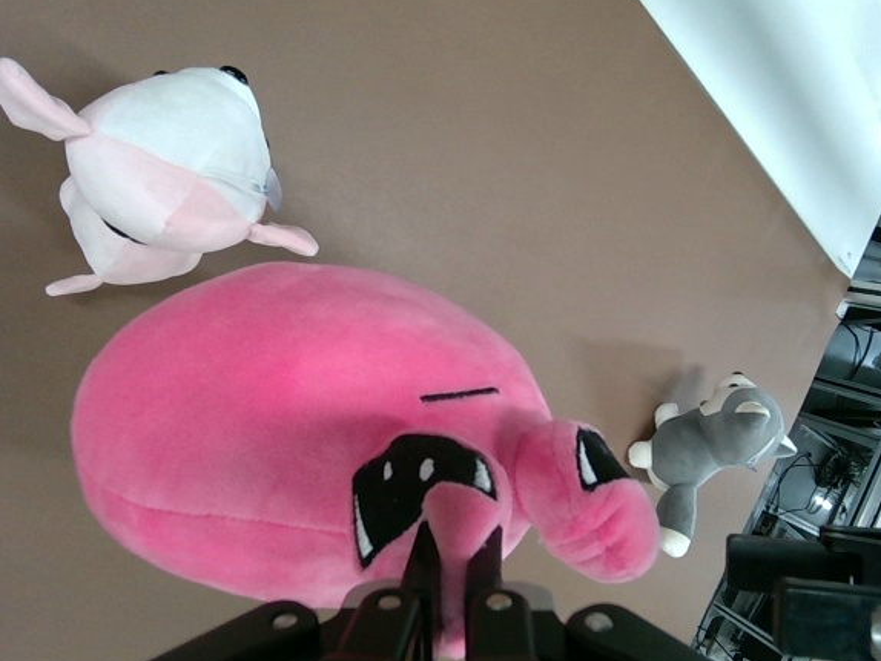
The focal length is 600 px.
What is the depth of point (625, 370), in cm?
81.3
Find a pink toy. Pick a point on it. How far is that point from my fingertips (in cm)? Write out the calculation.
Where the fingertips would meet: pixel (458, 581), depth ≈ 16.4 cm
Pink toy: pixel (270, 430), depth ≈ 19.0 cm
Forward = object depth - fingertip depth = 19.0 - 16.4 = 2.6 cm
Right of the fingertips ≈ -6.2 cm
Down from the fingertips ≈ -3.9 cm
Total distance = √(forward² + right² + down²) = √(2.6² + (-6.2)² + (-3.9)²) = 7.8 cm
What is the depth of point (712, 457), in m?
0.807
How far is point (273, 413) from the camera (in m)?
0.192
